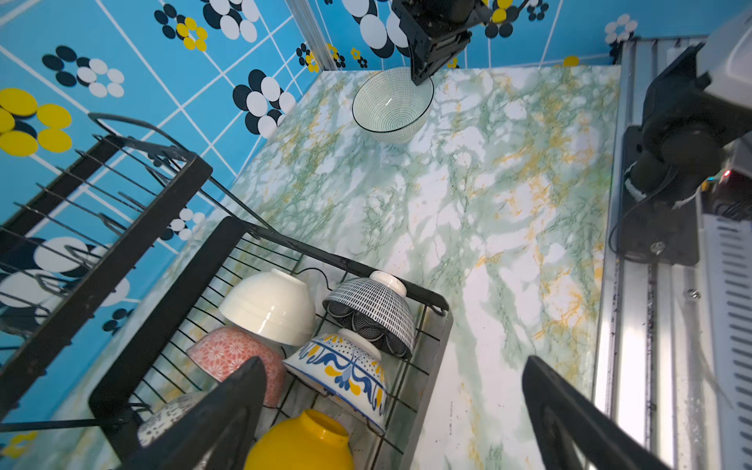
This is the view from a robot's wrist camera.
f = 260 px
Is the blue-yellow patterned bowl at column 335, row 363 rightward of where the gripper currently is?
No

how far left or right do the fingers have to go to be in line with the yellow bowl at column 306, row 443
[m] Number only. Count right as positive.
-0.071

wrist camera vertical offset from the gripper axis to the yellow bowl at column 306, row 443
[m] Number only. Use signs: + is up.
-0.177

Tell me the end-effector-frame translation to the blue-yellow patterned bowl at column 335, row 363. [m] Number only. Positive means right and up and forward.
[-0.047, -0.124, 0.094]

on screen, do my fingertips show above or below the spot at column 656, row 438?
Above

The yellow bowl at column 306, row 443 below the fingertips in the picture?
Yes

